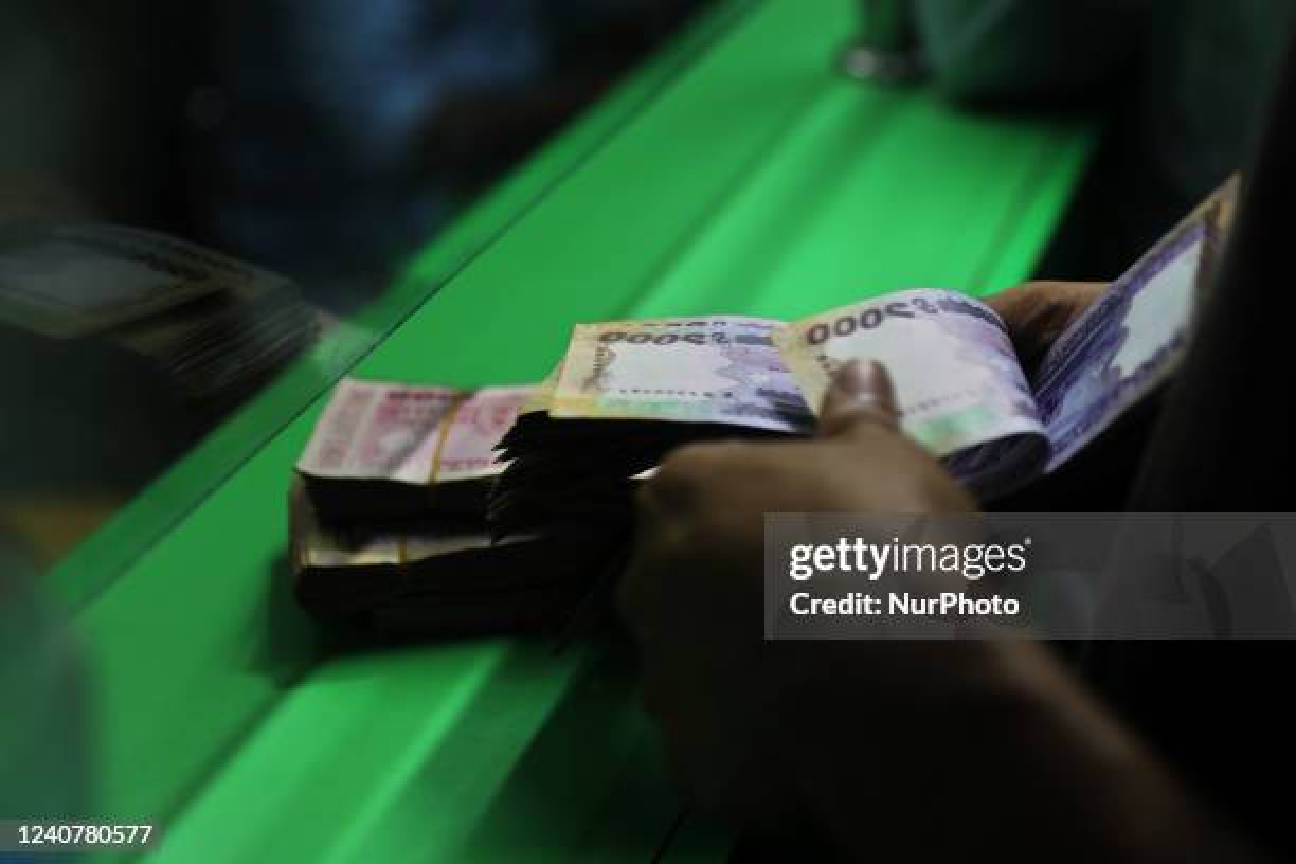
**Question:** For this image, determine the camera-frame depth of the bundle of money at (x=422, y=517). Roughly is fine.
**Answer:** about 26 in

